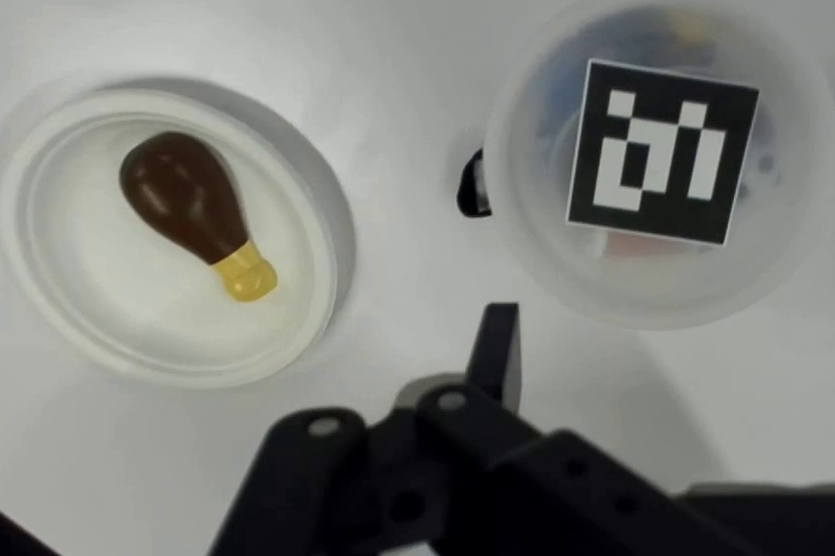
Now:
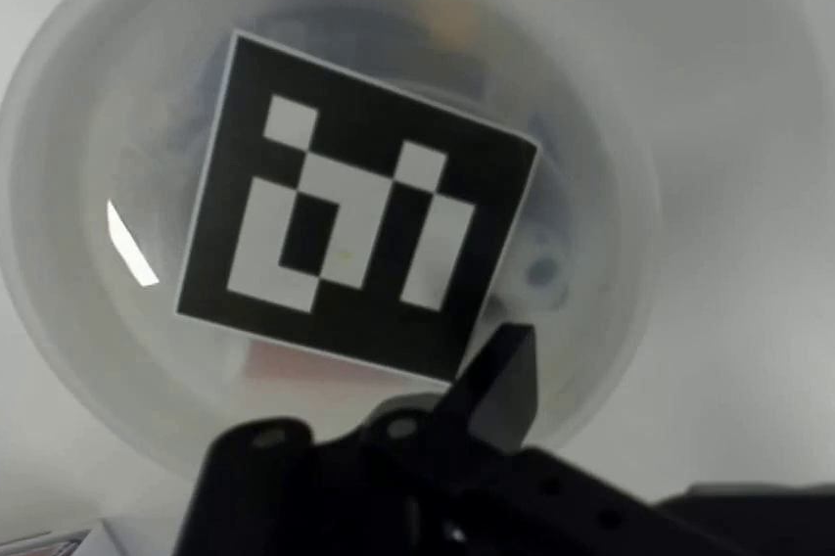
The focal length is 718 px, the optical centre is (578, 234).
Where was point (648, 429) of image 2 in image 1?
out of view
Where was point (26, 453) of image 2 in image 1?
[438, 363]
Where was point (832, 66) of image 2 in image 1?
out of view
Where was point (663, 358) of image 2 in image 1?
out of view
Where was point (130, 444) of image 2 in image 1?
hidden
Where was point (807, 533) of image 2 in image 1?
on the gripper
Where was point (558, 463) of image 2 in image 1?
on the gripper
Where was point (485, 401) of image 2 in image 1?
on the gripper
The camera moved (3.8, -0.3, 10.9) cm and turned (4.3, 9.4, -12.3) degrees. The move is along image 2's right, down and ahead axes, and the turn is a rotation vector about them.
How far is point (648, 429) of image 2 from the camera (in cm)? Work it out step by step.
In image 1: out of view, so can't triangulate
Depth by eye ≈ 25.1 cm
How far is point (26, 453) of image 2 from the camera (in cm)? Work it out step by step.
In image 1: (438, 363)
Lens distortion: small
With the camera's turn undone = (438, 363) rotated by (-4.3, -9.4, 12.3) degrees = (276, 379)
Disparity in x = 276 − 26 = 250 px
Pixels from centre = 276 − 578 = -302 px
Depth = (focal length × move right − pixels from centre × move ahead) / disparity = (718 × 3.8 − (-302) × 10.9) / 250 = (2728.4 − (-3291.8)) / 250 = 6020.2 / 250 = 24.1 cm
